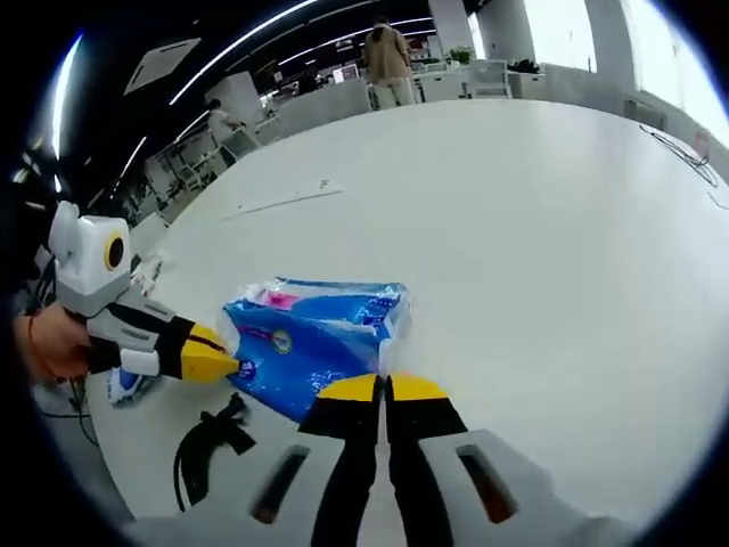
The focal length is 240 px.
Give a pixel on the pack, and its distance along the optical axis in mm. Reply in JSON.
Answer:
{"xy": [308, 340], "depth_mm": 146}

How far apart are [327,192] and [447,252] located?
0.697 ft

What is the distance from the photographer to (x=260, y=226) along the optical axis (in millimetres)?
322

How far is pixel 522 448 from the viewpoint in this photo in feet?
0.267

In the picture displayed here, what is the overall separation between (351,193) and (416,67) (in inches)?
157.48

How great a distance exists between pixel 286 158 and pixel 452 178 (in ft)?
1.584

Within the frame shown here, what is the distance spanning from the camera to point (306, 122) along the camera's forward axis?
35.61 inches

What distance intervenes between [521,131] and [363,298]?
1.436 ft

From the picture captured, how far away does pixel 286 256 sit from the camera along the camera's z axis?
0.811 feet

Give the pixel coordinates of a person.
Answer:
(387, 50)

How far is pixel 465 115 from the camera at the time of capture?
467 mm

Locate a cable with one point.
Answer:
(205,450)

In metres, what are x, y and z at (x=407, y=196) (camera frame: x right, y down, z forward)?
(0.035, -0.079, 0.265)

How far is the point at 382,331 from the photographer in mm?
138

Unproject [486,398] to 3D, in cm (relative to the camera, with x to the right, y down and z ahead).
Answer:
(6.1, 7.3, 10.9)

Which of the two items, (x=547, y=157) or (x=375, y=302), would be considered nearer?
(x=375, y=302)

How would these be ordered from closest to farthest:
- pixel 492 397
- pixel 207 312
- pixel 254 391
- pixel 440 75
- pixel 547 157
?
1. pixel 492 397
2. pixel 254 391
3. pixel 207 312
4. pixel 547 157
5. pixel 440 75

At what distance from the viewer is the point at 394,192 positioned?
0.279m

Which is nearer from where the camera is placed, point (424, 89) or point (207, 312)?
point (207, 312)

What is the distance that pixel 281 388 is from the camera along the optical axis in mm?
137
